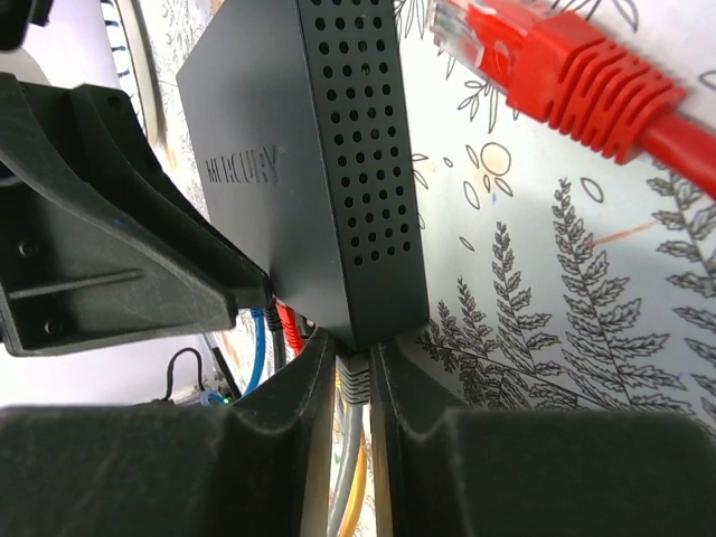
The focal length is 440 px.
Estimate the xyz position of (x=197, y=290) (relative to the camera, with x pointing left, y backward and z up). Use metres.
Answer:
(0.054, -0.148, -0.006)

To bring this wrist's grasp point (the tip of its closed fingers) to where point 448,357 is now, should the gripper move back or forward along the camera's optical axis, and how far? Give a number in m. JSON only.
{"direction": "back", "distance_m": 0.025}

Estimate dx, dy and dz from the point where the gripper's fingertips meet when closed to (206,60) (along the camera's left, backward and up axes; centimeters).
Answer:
(5.6, -1.6, 10.0)

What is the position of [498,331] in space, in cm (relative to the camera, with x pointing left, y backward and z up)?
(-3.3, -10.3, -1.4)

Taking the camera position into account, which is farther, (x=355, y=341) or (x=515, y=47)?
(x=355, y=341)

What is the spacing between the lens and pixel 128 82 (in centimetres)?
50.0

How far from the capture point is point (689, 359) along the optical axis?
2.65 inches

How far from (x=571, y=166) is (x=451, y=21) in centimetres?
3.9

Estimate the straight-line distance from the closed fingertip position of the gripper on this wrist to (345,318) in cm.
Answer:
3.1

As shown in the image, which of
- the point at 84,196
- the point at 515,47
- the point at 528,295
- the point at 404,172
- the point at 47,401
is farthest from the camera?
the point at 47,401

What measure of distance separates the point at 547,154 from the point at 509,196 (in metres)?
0.01

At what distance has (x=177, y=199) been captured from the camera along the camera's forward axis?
18.2 centimetres

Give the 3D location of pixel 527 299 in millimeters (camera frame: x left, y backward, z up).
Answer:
(-36, -93, -5)

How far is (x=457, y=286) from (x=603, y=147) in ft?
0.17

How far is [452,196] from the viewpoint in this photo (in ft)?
0.34

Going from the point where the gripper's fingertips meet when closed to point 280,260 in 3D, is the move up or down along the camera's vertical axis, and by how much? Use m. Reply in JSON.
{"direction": "up", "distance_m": 0.024}

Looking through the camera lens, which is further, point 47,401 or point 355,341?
point 47,401

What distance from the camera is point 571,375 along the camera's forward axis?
0.09 metres

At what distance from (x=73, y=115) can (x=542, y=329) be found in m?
0.20

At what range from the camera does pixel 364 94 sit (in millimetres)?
105

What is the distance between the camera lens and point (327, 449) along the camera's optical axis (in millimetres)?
96

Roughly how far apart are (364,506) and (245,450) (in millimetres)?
210

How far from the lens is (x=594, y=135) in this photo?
0.07 metres

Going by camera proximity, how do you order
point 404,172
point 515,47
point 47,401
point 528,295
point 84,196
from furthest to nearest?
point 47,401, point 84,196, point 404,172, point 528,295, point 515,47

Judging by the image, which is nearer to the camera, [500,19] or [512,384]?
[500,19]

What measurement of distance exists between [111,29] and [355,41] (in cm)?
57.6

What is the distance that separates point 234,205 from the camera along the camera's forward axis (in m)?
0.19
